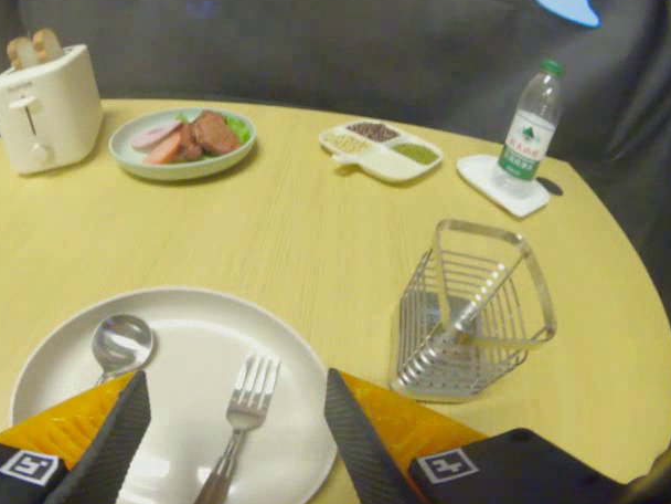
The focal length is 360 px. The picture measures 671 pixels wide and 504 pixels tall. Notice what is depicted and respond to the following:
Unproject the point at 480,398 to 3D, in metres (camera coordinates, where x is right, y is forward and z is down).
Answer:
(0.122, 0.249, 0.129)

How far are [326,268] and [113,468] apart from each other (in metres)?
0.268

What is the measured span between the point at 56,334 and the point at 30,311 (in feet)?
0.284

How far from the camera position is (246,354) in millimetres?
242

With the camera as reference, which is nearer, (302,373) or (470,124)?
(302,373)

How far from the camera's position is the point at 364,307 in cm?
30.2

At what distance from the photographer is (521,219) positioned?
1.449 ft

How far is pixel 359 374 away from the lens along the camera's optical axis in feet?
0.837

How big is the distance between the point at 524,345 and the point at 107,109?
77.5cm

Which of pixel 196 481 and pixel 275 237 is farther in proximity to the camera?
pixel 275 237

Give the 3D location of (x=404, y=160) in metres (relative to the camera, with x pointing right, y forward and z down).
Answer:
(0.100, 0.483, -0.141)

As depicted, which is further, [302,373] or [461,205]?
[461,205]

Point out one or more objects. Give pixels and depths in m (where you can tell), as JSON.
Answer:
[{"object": "spoon", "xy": [119, 346], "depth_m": 0.215}, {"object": "fork", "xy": [219, 480], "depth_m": 0.167}, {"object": "wire cutlery holder", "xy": [468, 311]}, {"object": "plate", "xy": [183, 327], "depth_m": 0.247}]

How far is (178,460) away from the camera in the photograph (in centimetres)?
17.3

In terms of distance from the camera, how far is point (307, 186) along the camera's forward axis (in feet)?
1.400

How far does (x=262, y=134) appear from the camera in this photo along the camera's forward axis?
523 millimetres

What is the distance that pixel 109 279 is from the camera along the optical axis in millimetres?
276

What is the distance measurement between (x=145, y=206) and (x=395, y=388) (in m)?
0.327
